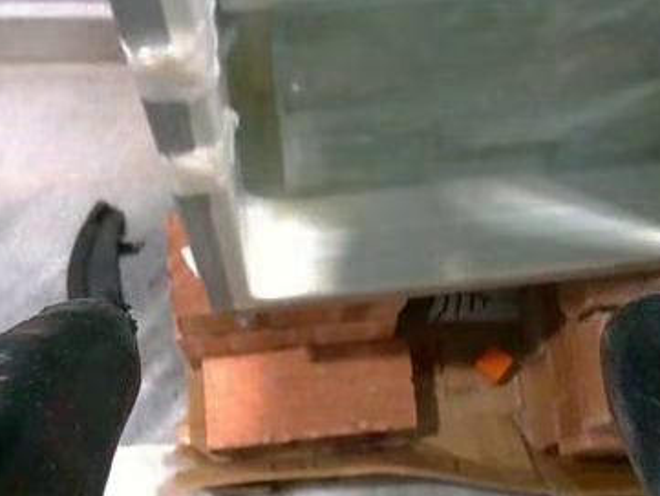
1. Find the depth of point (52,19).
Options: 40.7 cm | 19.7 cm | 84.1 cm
84.1 cm
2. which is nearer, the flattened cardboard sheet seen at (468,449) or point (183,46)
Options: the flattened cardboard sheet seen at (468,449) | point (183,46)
point (183,46)
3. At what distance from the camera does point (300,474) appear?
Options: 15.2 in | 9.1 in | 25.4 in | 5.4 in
25.4 in
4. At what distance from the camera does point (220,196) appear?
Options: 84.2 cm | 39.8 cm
39.8 cm
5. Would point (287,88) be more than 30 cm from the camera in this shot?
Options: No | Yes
Yes
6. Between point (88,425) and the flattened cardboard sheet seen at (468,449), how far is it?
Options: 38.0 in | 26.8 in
26.8 in
